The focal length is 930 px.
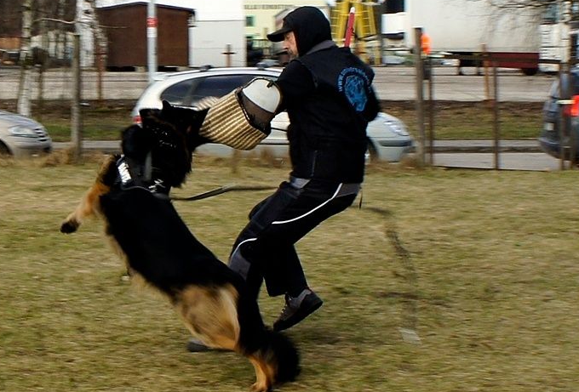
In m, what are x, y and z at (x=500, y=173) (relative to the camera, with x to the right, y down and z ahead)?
(2.60, -0.28, 11.51)

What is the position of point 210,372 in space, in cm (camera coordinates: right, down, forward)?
(-37, 84, 443)

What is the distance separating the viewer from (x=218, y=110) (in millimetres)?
4194

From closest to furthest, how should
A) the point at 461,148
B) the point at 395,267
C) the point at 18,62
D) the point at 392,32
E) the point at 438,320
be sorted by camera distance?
the point at 438,320, the point at 395,267, the point at 461,148, the point at 18,62, the point at 392,32

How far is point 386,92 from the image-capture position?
20.9 meters

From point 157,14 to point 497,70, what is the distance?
21337 millimetres

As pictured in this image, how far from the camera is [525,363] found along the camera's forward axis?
15.0ft

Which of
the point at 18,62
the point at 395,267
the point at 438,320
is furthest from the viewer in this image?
the point at 18,62

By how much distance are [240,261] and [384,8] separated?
39279mm

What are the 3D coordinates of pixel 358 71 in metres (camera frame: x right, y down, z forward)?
(0.32, -0.58, 4.33)

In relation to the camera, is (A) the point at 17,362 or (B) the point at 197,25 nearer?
(A) the point at 17,362

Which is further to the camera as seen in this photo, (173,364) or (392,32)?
(392,32)

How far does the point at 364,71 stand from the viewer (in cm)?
438

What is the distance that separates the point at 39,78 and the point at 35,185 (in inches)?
361

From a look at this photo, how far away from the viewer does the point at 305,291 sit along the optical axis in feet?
15.9

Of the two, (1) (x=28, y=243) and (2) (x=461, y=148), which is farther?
(2) (x=461, y=148)

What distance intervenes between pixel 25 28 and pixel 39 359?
16.1 metres

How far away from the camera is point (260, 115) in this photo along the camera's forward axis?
411cm

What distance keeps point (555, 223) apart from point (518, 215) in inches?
17.1

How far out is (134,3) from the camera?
3176 centimetres

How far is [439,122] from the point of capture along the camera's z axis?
17008 mm

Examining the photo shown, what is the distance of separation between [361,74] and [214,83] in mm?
8102

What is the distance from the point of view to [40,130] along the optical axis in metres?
13.4
